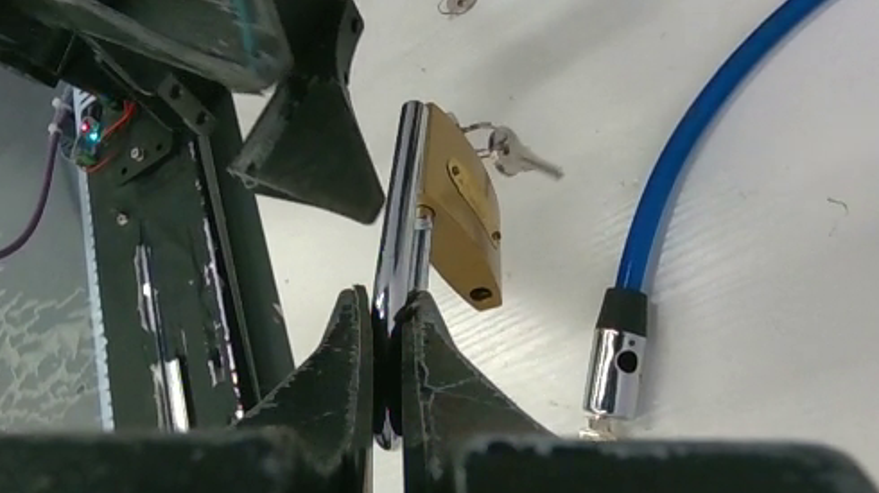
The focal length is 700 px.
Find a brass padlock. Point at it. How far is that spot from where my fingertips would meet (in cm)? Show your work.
Where the fingertips would meet: pixel (393, 303), depth ≈ 14.9 cm
Brass padlock: pixel (456, 190), depth ≈ 21.4 cm
Forward = object depth − fingertip depth = 21.4 − 14.9 = 6.5 cm
Right of the fingertips ≈ 1.9 cm
Down from the fingertips ≈ -2.7 cm
Total distance = √(forward² + right² + down²) = √(6.5² + 1.9² + (-2.7)²) = 7.3 cm
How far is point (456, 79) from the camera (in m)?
0.437
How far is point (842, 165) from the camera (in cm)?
31.8
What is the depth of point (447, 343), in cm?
11.1
